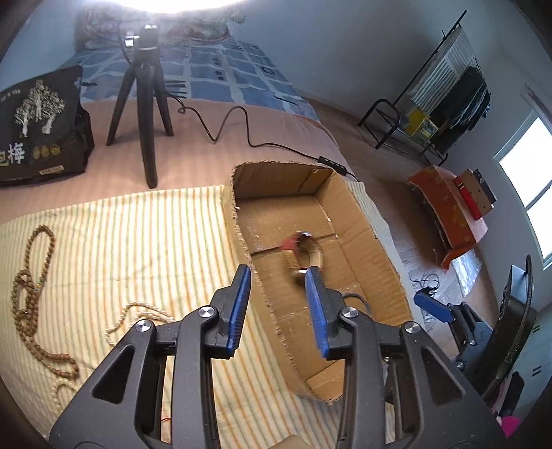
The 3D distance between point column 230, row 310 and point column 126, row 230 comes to 0.193 m.
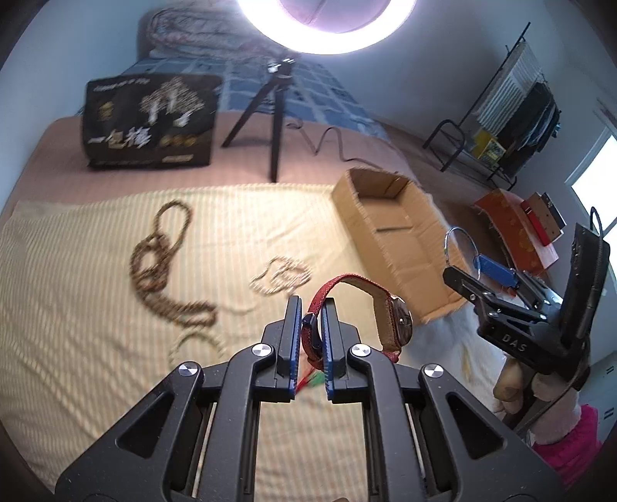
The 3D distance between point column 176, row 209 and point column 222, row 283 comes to 0.126 m.
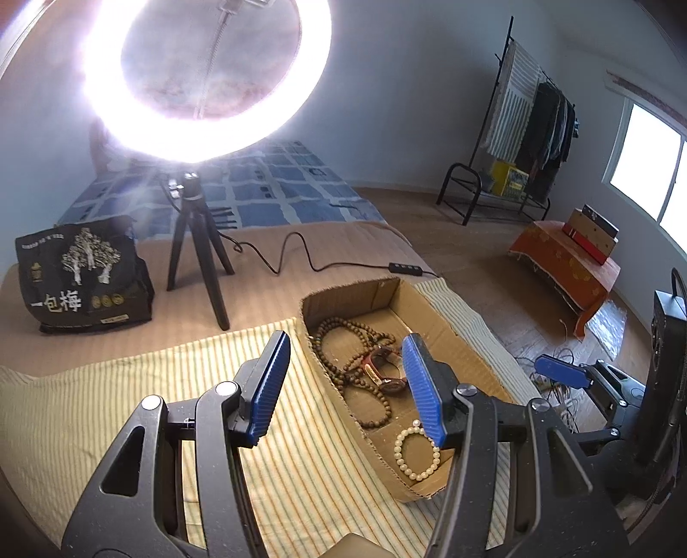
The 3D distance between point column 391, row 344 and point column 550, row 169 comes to 2.446 m.
